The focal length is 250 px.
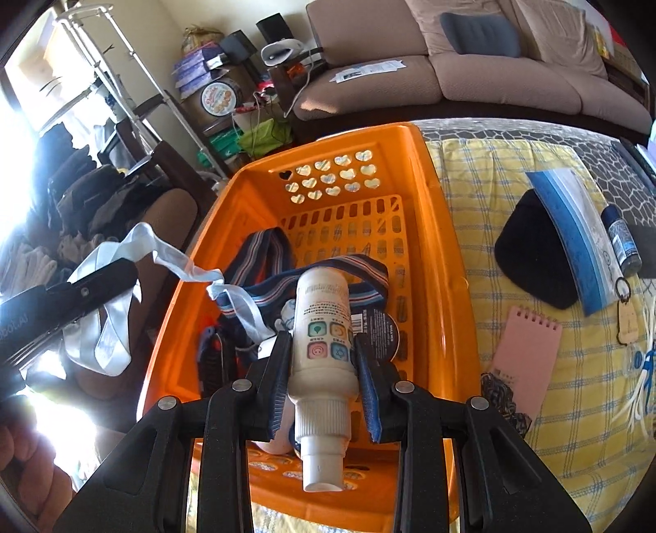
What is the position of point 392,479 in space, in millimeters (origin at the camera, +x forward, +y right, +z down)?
(112, 44, 127)

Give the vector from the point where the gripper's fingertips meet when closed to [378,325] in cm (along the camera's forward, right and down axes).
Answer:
(6.2, 4.3, 0.5)

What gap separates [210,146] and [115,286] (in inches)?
48.38

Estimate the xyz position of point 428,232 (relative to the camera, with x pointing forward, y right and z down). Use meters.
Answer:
(0.160, 0.072, -0.027)

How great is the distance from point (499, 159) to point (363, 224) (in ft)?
0.830

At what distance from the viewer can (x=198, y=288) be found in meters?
0.226

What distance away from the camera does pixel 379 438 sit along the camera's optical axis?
0.066 meters

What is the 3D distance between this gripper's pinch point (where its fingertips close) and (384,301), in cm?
9.0

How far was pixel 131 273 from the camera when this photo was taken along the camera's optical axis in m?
0.119

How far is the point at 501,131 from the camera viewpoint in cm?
32.7

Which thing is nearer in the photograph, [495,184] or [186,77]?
[495,184]

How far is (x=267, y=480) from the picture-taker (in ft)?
0.331

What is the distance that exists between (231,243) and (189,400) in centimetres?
17.6

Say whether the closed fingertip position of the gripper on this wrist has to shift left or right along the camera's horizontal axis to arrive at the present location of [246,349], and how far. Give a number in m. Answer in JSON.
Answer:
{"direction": "left", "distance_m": 0.070}

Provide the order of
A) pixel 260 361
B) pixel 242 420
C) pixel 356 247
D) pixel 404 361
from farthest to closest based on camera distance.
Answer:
1. pixel 356 247
2. pixel 404 361
3. pixel 260 361
4. pixel 242 420

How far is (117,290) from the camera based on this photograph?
0.108 metres

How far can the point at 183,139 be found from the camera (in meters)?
1.350

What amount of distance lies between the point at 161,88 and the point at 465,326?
4.233 feet

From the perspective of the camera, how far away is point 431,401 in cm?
6.8

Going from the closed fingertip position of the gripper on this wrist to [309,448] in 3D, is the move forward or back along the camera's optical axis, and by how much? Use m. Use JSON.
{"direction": "back", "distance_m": 0.050}

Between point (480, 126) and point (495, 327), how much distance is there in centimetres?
39.7

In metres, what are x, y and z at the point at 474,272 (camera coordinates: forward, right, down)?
(0.220, 0.152, 0.000)

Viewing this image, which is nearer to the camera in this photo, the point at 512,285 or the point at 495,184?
the point at 512,285

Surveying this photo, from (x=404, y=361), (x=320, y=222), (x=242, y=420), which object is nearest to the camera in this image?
(x=242, y=420)

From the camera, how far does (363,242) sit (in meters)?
0.266

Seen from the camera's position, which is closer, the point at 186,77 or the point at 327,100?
the point at 327,100

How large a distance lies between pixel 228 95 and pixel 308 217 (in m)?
1.396
